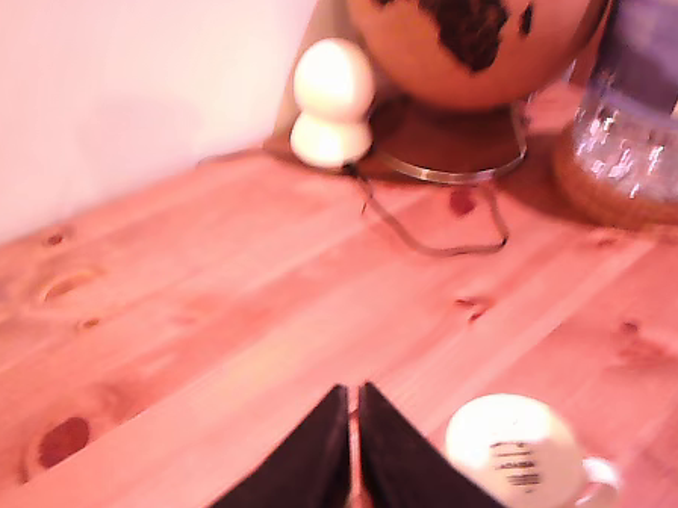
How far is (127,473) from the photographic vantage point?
0.429 meters

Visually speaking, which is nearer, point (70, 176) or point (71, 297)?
point (71, 297)

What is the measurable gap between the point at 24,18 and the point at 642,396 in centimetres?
53.2

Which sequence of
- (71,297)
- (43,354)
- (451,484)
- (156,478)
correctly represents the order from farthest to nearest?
(71,297), (43,354), (156,478), (451,484)

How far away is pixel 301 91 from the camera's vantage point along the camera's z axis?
676mm

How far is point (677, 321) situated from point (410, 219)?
0.241 metres

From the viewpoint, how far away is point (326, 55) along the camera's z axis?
659 millimetres

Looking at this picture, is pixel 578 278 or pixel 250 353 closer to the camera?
pixel 250 353

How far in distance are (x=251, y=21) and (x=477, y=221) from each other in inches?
11.35

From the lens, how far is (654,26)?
54.7 cm

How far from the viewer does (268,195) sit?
26.43 inches

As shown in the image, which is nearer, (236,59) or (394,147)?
(236,59)

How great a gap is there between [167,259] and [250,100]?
0.212m

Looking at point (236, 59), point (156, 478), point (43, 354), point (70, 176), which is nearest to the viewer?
point (156, 478)

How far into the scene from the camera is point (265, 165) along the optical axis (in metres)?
0.713

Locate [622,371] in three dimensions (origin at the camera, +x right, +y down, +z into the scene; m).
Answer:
(0.212, 0.088, 0.514)

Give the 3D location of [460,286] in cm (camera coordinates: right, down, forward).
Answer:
(10.3, 2.8, 57.9)

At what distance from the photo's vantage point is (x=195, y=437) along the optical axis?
0.452 meters

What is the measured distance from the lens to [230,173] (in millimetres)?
697

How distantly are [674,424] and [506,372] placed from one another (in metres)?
0.117

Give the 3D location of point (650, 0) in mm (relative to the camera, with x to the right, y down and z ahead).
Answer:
(244, -199, 543)

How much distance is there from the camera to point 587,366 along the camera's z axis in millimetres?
515

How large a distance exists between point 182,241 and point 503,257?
0.287 meters
